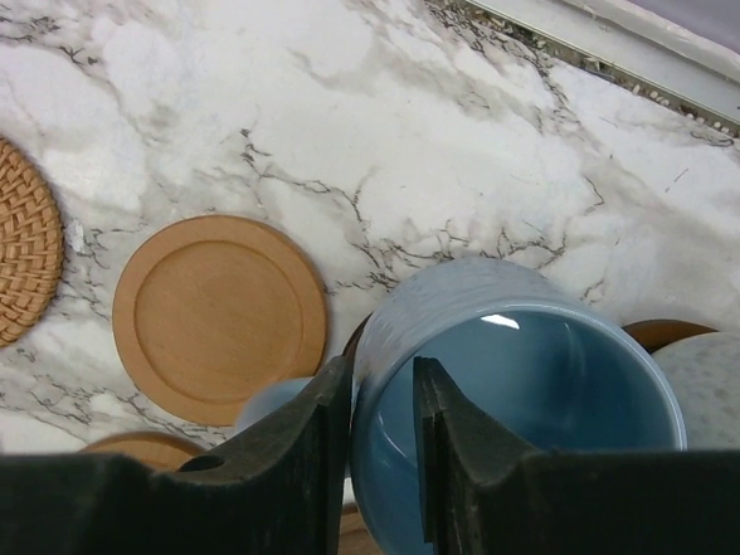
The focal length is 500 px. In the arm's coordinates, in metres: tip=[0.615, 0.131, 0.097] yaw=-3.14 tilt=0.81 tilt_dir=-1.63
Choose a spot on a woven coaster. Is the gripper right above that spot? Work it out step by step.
Woven coaster: pixel (32, 251)
Going straight down, the gripper lands at: (382, 365)
Gap right in the image ≈ -0.141 m
Gap up in the image ≈ 0.037 m
Image right, in the arm's axes = (cos(yaw), sin(yaw)) = (cos(-3.14), sin(-3.14)) = (-1.000, -0.002)
Image up, in the arm's axes = (-sin(yaw), cos(yaw)) = (0.002, -1.000)
Move = gap right · image right + gap up · image up = -0.141 · (-1.000, -0.002) + 0.037 · (0.002, -1.000) = (0.141, -0.037) m
New position = tip + move = (0.615, 0.131) + (0.141, -0.037) = (0.756, 0.094) m
Length of the move = √(0.141² + (-0.037)²) = 0.146 m
Lined up (within 0.02 m)? 0.146 ≥ 0.02, so no
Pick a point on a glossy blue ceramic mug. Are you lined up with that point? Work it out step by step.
Glossy blue ceramic mug: pixel (544, 364)
Going straight down, the gripper lands at: (382, 365)
Gap right in the image ≈ 0.067 m
Gap up in the image ≈ -0.010 m
Image right, in the arm's axes = (cos(yaw), sin(yaw)) = (cos(-3.14), sin(-3.14)) = (-1.000, -0.002)
Image up, in the arm's axes = (-sin(yaw), cos(yaw)) = (0.002, -1.000)
Move = gap right · image right + gap up · image up = 0.067 · (-1.000, -0.002) + (-0.010) · (0.002, -1.000) = (-0.067, 0.010) m
New position = tip + move = (0.615, 0.131) + (-0.067, 0.010) = (0.548, 0.141) m
Length of the move = √((-0.067)² + 0.010²) = 0.068 m
Lined up (within 0.02 m)? 0.068 ≥ 0.02, so no
